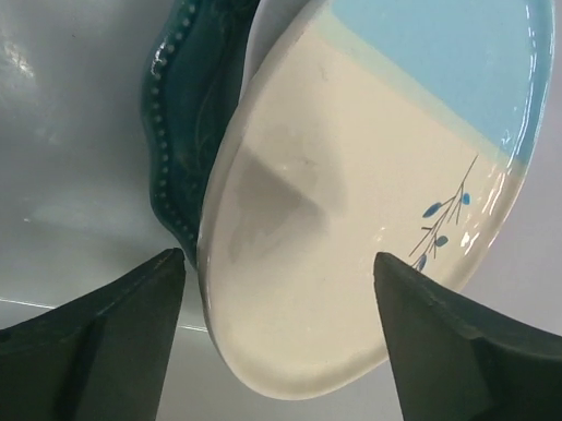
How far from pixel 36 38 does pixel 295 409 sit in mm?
222

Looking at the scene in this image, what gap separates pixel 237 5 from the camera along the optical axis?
0.138 metres

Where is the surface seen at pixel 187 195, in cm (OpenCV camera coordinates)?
(-3.4, -0.5, 15.6)

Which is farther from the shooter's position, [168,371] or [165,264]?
[168,371]

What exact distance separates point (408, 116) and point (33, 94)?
130 mm

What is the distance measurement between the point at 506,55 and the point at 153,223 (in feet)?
0.550

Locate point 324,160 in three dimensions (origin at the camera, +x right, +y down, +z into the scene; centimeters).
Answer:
(1.5, -1.7, 14.5)

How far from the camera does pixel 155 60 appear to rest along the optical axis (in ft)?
0.422

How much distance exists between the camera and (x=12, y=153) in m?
0.137

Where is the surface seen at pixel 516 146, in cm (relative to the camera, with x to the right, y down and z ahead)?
(12.6, -3.4, 22.7)

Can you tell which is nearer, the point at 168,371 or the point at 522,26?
the point at 522,26

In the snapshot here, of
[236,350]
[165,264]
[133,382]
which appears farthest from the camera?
[236,350]

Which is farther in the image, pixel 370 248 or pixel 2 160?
pixel 370 248

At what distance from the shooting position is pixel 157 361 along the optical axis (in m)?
0.123

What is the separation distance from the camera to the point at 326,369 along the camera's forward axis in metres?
0.206

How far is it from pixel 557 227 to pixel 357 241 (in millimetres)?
153

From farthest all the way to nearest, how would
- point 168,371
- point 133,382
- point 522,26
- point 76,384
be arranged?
1. point 168,371
2. point 522,26
3. point 133,382
4. point 76,384

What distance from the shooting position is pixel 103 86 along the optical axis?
0.145 meters

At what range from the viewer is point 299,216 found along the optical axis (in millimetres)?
149

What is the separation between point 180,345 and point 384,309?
0.438ft

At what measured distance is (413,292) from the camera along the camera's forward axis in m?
0.107

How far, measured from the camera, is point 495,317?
87 millimetres

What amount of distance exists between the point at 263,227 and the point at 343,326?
84 millimetres
